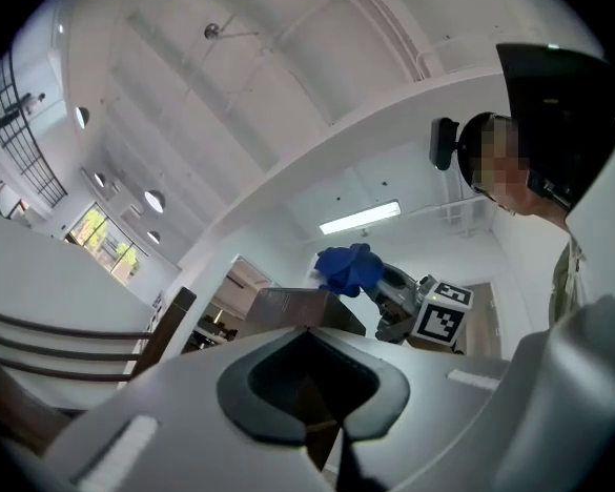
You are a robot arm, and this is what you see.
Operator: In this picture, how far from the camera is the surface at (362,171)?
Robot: 2351 millimeters
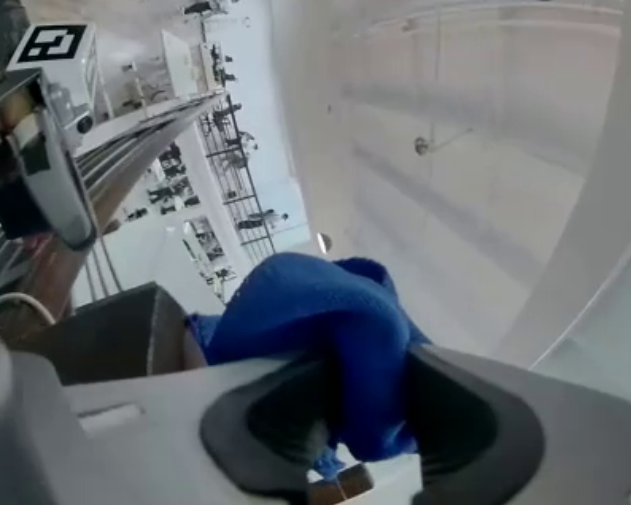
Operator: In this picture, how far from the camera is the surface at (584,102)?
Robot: 885 millimeters
